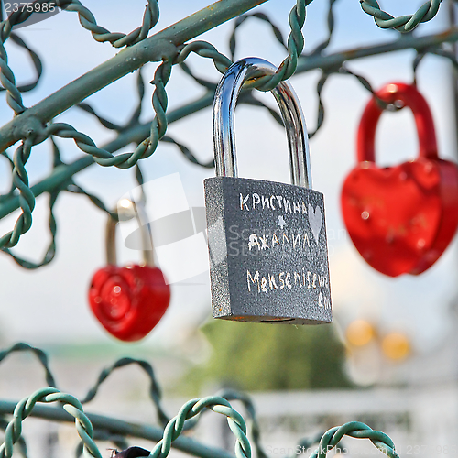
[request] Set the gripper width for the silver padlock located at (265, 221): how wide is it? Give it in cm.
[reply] 3.9 cm
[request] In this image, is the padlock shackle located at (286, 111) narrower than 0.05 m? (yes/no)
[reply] yes
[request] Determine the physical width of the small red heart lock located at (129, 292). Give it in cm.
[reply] 4.1 cm
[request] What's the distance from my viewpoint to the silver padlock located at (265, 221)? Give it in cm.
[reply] 37.9 cm
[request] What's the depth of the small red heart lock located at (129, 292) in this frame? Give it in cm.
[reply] 58.2 cm
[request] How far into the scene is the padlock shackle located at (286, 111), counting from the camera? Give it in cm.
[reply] 40.7 cm
